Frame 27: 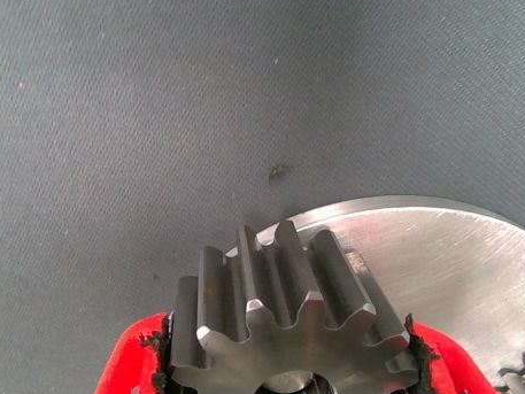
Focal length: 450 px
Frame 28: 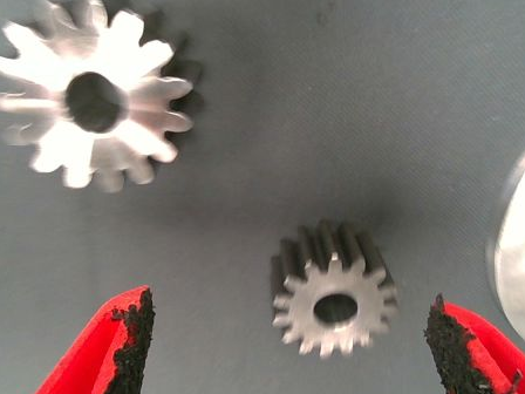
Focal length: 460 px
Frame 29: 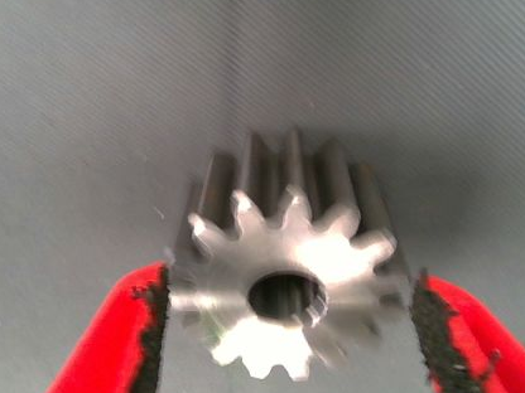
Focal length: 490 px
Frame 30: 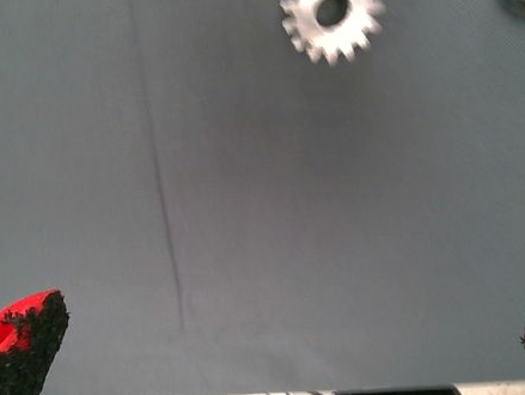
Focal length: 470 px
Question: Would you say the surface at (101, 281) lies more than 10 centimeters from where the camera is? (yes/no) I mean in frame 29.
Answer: Yes.

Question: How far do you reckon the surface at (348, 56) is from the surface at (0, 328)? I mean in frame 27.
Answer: It comes to 11.9 centimeters.

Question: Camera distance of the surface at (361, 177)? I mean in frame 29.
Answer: Looks like 11.7 centimeters.

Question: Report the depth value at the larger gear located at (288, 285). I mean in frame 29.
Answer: The larger gear located at (288, 285) sits about 10.6 centimeters away.

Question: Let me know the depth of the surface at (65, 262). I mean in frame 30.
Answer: The surface at (65, 262) sits about 28.6 centimeters away.

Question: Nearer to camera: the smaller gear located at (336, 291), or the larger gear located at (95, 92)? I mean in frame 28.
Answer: That would be the larger gear.

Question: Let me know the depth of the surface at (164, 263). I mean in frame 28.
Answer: Approximately 17.6 centimeters.

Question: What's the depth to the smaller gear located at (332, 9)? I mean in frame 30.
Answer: It's 21.7 centimeters away.

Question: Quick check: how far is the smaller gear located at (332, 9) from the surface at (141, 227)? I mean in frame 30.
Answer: About 15.8 centimeters.

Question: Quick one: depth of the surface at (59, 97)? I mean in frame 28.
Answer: It's roughly 11.5 centimeters from the lens.

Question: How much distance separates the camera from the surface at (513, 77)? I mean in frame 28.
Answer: I'd say 14.9 centimeters.

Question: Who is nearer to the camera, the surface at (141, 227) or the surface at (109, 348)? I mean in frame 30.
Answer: The closer one is the surface at (141, 227).

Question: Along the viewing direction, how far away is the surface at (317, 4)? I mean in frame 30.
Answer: It's 21.6 centimeters away.

